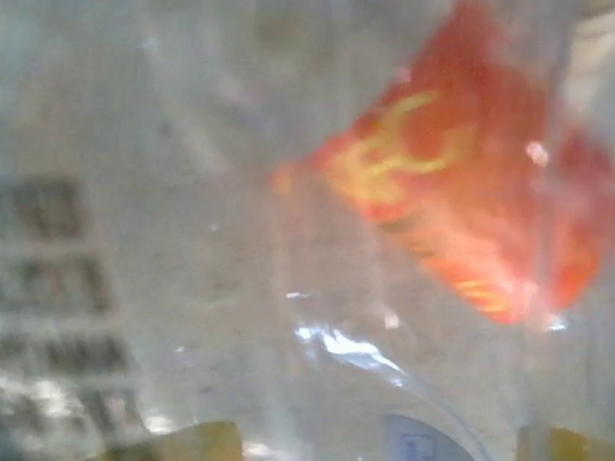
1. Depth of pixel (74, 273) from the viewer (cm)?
14.7 cm
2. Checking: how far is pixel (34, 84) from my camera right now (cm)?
13.9 cm
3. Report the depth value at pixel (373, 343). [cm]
18.7 cm
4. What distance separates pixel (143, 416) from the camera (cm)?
15.9 cm
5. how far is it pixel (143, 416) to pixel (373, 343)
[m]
0.073 m
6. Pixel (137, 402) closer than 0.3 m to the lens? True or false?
true
